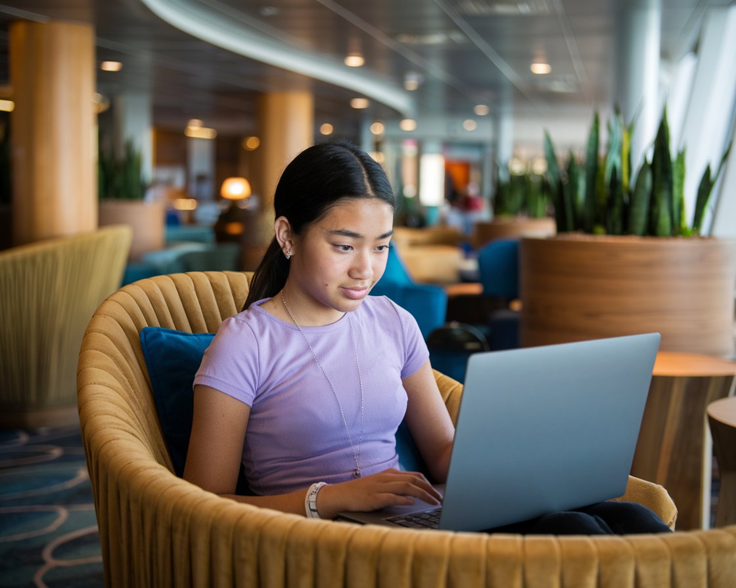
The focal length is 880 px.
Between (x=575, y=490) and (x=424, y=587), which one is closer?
(x=424, y=587)

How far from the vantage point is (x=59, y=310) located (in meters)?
4.27

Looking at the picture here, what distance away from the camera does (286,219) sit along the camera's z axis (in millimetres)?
1555

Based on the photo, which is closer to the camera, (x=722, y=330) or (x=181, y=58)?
(x=722, y=330)

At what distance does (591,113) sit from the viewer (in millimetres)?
15633

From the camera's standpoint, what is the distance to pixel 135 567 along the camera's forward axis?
45.1 inches

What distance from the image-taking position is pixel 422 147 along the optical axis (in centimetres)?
2102

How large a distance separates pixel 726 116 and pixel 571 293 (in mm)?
4102

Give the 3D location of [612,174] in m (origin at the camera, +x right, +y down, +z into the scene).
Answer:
(0.98, -0.48, 3.52)

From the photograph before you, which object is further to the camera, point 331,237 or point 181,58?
point 181,58

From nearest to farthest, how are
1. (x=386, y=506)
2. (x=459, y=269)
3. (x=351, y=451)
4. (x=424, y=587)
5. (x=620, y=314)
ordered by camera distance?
(x=424, y=587) → (x=386, y=506) → (x=351, y=451) → (x=620, y=314) → (x=459, y=269)

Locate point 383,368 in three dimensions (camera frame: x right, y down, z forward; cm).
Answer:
(3, 13, 158)

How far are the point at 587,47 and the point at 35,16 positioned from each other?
522cm

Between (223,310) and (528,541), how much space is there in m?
1.16

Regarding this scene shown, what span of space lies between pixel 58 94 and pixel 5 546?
369cm

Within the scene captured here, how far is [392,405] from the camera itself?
158 cm

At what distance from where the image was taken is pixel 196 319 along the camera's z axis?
1.87 m

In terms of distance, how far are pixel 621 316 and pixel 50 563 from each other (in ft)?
6.86

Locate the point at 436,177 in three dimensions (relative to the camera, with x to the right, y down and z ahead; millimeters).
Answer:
(1743, -2989, 22531)

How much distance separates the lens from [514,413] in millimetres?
1060

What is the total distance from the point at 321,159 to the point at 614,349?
64 cm

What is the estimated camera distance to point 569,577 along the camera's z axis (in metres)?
0.88

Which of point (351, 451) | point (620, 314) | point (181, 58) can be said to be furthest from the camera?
point (181, 58)
